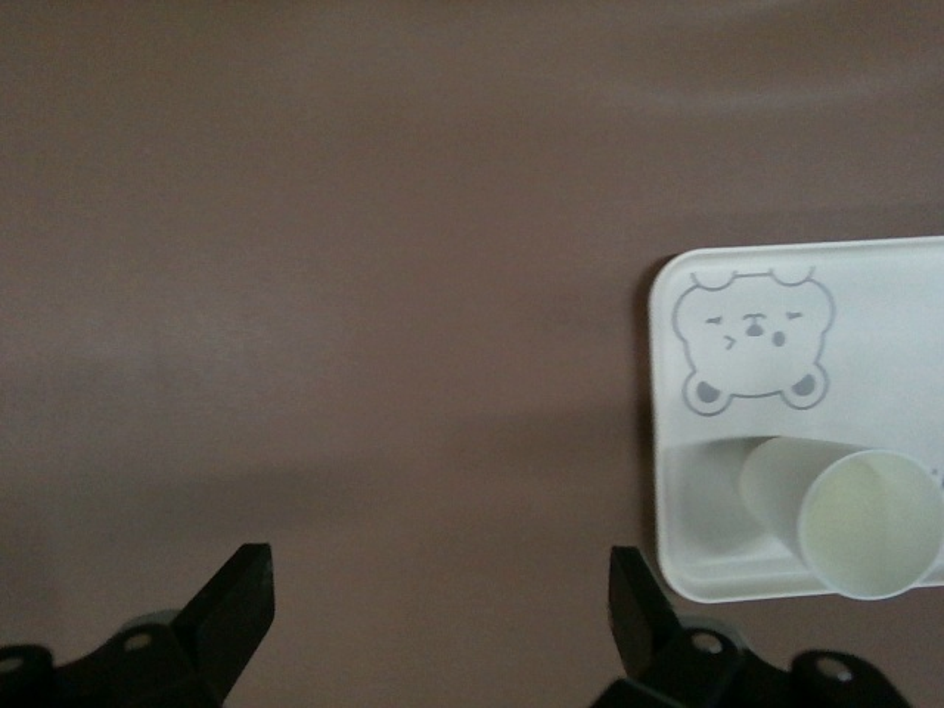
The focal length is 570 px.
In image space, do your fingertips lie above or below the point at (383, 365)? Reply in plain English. In the image, the fingertips are below the point at (383, 365).
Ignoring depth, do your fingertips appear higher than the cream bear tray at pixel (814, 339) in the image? No.
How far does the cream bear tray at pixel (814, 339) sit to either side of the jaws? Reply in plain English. The lateral move that lines the hand up with the cream bear tray is 223 millimetres to the right.
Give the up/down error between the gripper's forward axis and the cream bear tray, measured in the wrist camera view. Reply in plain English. To bring the jaws onto the cream bear tray vertically in the wrist view, the gripper should travel 58 millimetres up.
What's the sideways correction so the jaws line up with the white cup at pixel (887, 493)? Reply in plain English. The TCP must translate sideways to align with the white cup, by 225 millimetres to the right.
